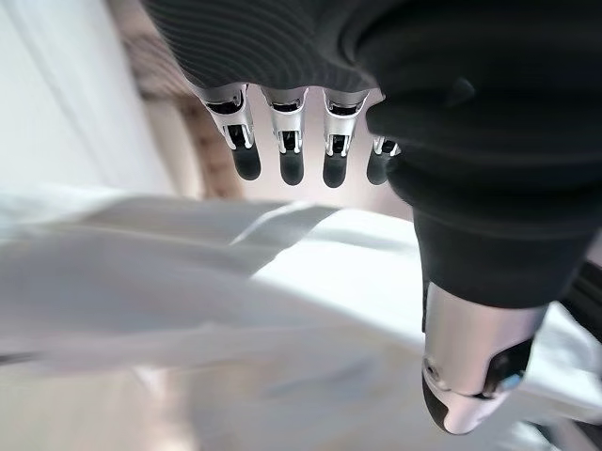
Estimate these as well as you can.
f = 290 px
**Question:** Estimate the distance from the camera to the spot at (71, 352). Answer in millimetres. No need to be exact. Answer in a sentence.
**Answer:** Measured from the camera, the spot at (71, 352) is 177 mm away.

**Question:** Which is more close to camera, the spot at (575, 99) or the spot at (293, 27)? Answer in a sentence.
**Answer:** Of the spot at (575, 99) and the spot at (293, 27), the shallower in depth is the spot at (575, 99).

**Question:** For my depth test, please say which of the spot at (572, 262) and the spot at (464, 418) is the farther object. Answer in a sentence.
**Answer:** Checking the spot at (572, 262) against the spot at (464, 418), the farther from the camera turns out to be the spot at (464, 418).

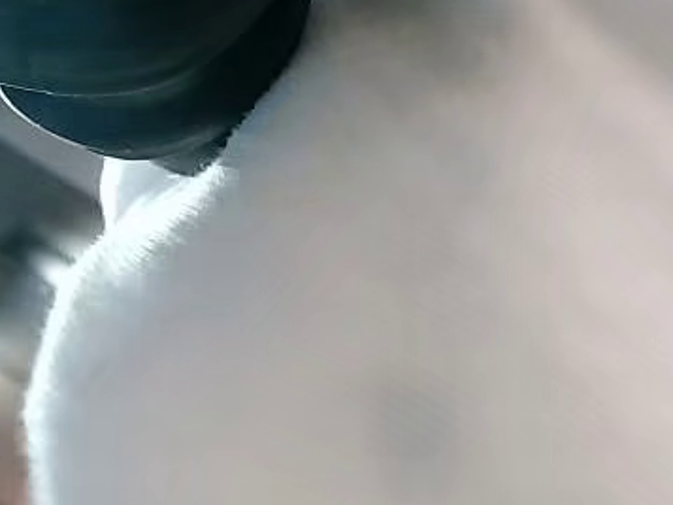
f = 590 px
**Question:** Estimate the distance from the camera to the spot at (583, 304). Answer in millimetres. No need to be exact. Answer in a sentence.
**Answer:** Measured from the camera, the spot at (583, 304) is 86 mm away.

